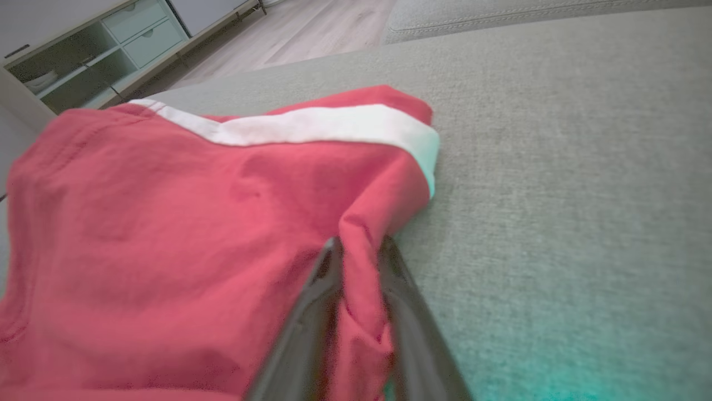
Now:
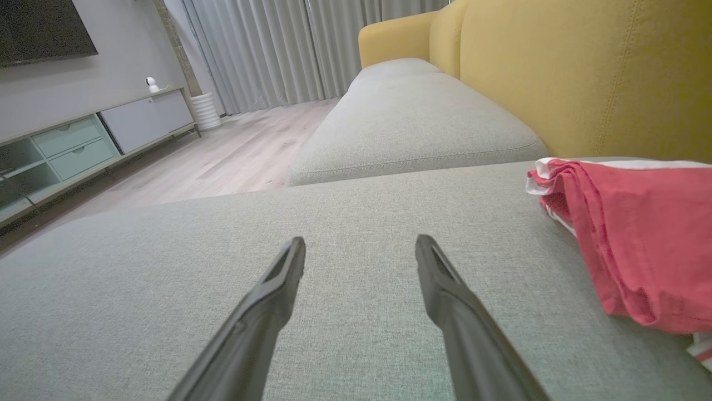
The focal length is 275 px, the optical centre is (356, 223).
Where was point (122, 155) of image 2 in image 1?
[190, 38]
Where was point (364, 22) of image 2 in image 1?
out of view
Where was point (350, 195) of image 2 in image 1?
[539, 42]
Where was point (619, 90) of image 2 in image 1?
out of view
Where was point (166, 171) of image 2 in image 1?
[234, 56]
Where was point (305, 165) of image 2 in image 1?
[410, 18]
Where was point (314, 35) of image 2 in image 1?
out of view
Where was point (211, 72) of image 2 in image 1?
out of view
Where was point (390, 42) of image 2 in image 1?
out of view
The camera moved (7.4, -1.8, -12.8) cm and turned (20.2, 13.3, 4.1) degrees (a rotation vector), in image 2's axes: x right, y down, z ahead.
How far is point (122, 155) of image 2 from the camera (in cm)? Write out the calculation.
In image 1: (190, 38)
Lens distortion: small
Without the rotation = (190, 38) rotated by (-20.2, -13.3, -4.1) degrees = (114, 150)
Shift in x = 114 − 122 = -8 px, too small to triangulate
Depth ≈ 198.4 cm
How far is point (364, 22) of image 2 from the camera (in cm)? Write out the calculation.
In image 1: out of view, so can't triangulate
Depth ≈ 302.3 cm
